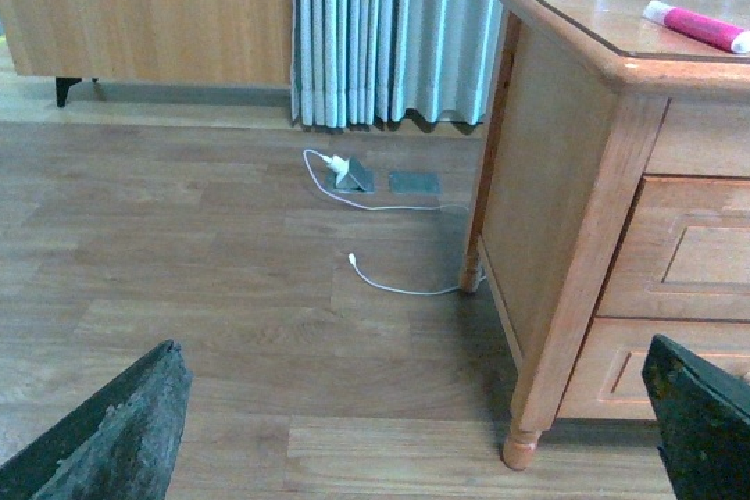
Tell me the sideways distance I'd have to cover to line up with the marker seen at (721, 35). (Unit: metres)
right by 0.265 m

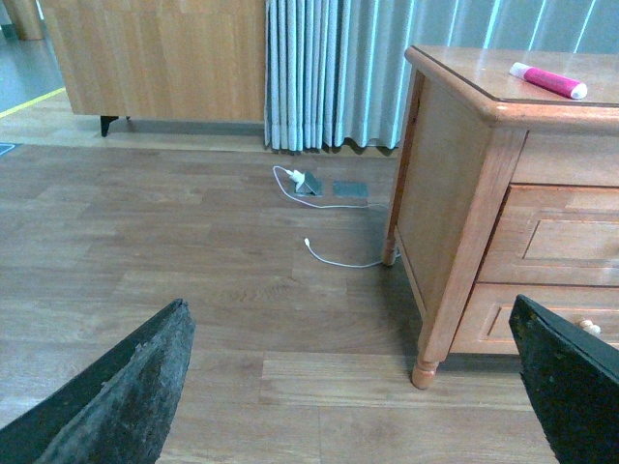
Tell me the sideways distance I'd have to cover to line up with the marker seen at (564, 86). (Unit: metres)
right by 0.266 m

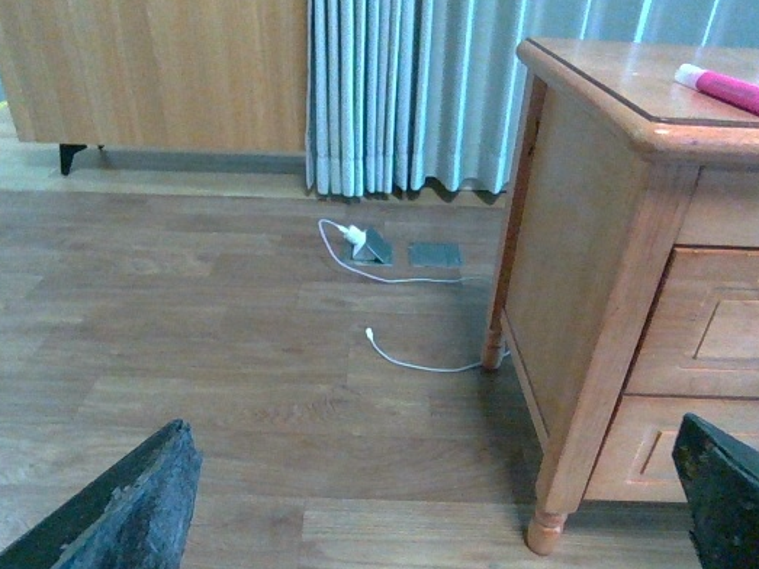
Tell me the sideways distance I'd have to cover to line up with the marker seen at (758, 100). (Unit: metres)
right by 0.265 m

